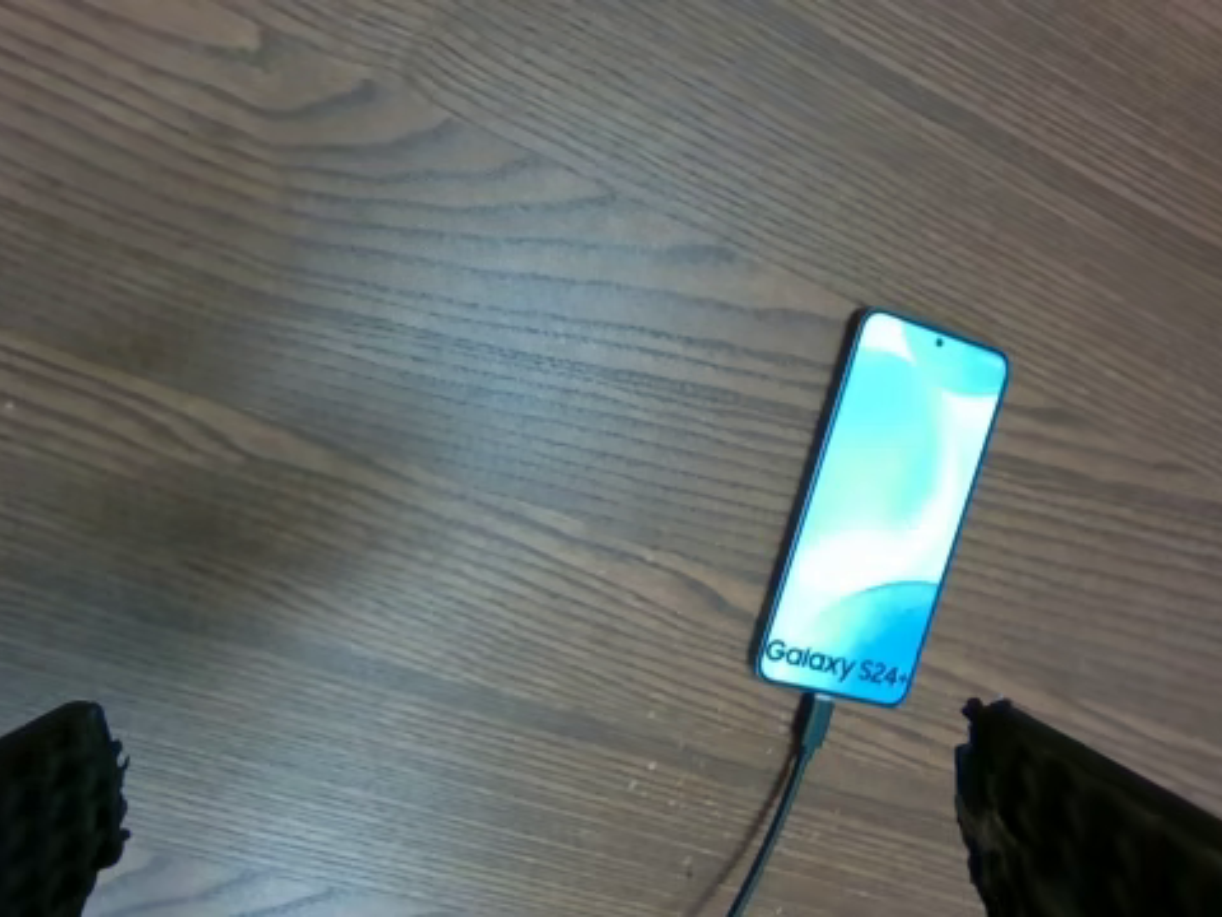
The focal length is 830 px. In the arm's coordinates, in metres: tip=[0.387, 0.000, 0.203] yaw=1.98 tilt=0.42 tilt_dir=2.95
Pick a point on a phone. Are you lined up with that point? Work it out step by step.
Phone: at (917, 393)
Where the gripper would land: (368, 489)
Error right in the picture ≈ 0.220 m
Error up in the picture ≈ 0.035 m
Picture right, in the arm's axes = (cos(yaw), sin(yaw)) = (cos(1.98), sin(1.98)) = (-0.398, 0.917)
Picture up, in the arm's axes = (-sin(yaw), cos(yaw)) = (-0.917, -0.398)
Move = error right × picture right + error up × picture up = 0.220 × (-0.398, 0.917) + 0.035 × (-0.917, -0.398) = (-0.120, 0.188) m
New position = tip + move = (0.387, 0.000) + (-0.120, 0.188) = (0.267, 0.188) m
Length of the move = √((-0.120)² + 0.188²) = 0.223 m
Lined up (within 0.02 m)? 0.223 ≥ 0.02, so no
